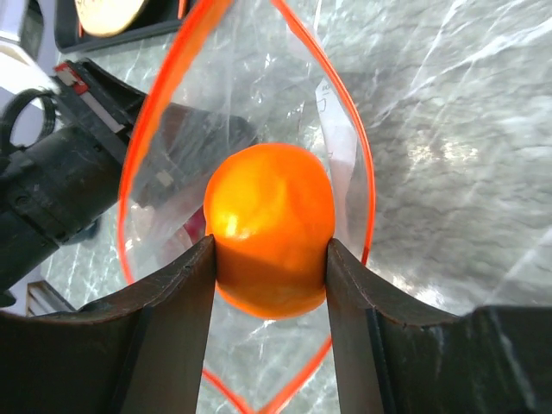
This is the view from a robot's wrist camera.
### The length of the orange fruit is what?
7.6 centimetres

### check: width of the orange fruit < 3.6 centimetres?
no

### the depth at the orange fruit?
13.3 centimetres

